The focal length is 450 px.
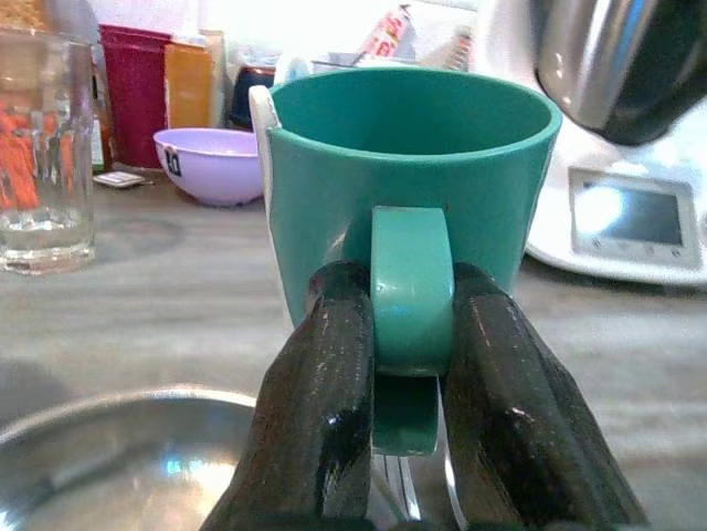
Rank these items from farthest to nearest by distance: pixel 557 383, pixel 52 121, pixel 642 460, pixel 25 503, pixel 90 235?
pixel 90 235 → pixel 52 121 → pixel 642 460 → pixel 25 503 → pixel 557 383

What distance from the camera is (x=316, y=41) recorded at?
24.54 inches

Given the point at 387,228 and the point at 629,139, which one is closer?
the point at 387,228

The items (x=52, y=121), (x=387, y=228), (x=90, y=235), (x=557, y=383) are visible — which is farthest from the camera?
(x=90, y=235)

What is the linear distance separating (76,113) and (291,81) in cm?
21.6

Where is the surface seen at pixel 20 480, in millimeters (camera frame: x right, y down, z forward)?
(-108, 71, 147)

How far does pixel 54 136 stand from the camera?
0.281m

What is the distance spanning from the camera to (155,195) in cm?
48.9

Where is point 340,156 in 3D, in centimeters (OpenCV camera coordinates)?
(-0.2, -2.1, 8.9)

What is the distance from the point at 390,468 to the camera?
0.188 metres

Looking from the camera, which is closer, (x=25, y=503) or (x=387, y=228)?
(x=387, y=228)

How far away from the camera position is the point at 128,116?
0.542 m

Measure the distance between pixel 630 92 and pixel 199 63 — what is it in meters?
0.455

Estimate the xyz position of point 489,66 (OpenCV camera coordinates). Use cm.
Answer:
(13.8, -19.7, 45.3)

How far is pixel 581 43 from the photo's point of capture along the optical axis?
43.9 cm

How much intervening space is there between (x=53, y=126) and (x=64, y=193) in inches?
1.79

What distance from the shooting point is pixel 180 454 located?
0.550ft

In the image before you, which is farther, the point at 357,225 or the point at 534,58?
the point at 534,58

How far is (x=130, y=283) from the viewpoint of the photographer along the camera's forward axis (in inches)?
12.50

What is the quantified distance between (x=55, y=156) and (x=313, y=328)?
0.295 m

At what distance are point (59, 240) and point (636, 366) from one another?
1.329 ft

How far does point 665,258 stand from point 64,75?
19.12 inches

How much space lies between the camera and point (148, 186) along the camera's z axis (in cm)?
51.2
